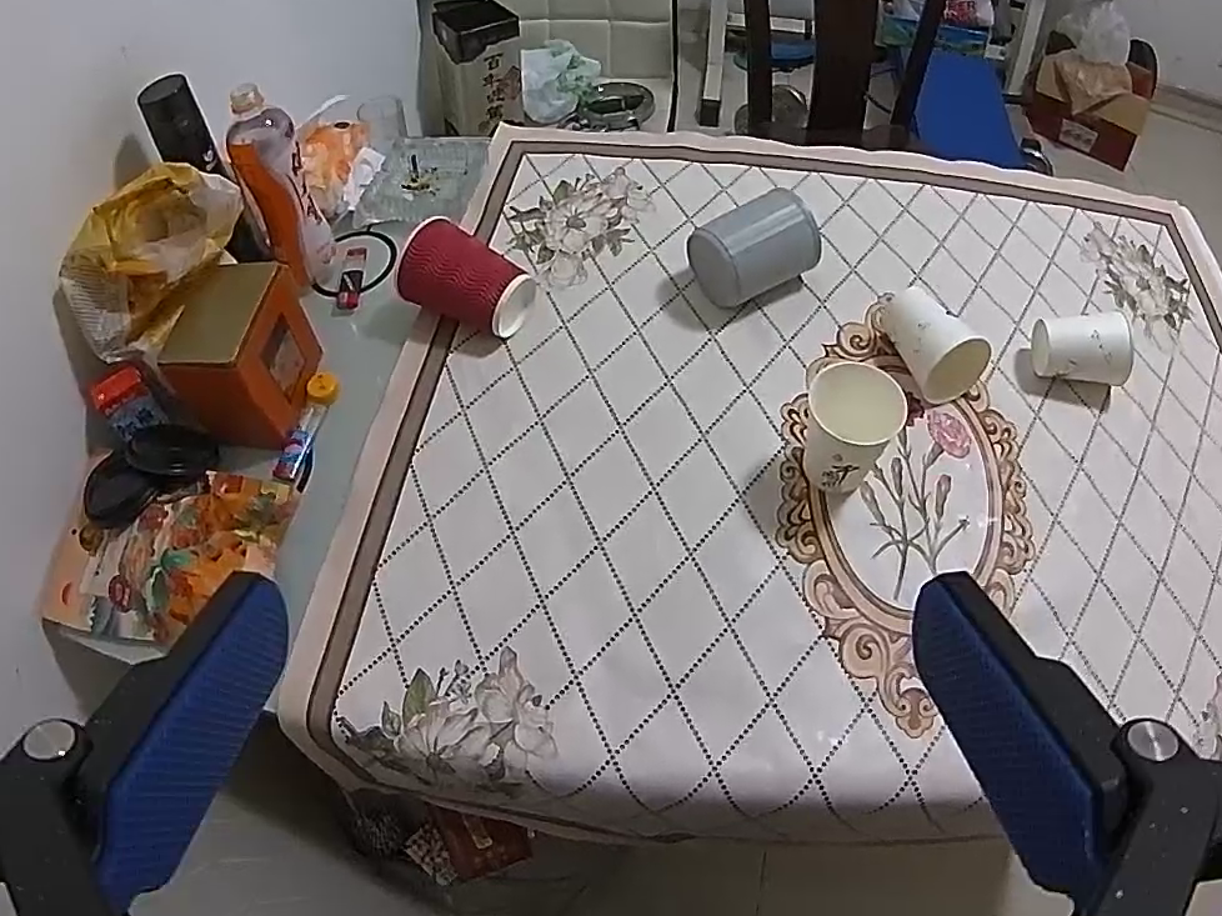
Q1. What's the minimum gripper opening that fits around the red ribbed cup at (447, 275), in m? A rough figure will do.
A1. ~0.07 m

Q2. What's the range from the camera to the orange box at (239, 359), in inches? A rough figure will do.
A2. ~21 in

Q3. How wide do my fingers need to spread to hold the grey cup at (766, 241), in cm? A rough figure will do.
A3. ~8 cm

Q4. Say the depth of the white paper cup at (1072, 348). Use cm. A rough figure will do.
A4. ~58 cm

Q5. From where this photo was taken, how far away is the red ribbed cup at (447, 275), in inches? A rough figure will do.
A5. ~25 in

